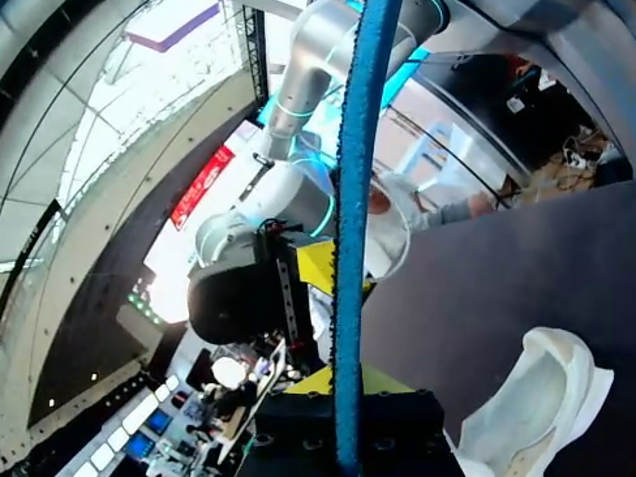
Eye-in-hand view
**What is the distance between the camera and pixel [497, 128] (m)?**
approximately 1.52 meters

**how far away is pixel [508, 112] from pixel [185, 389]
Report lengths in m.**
approximately 8.31 meters

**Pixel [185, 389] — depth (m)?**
approximately 5.99 meters

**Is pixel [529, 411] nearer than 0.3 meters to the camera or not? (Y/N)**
Y

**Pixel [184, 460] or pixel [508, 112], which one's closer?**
pixel [508, 112]

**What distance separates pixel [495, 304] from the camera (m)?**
approximately 0.39 meters

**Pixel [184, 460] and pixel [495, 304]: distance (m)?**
approximately 6.35 meters

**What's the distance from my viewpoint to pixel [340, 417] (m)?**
approximately 0.06 meters

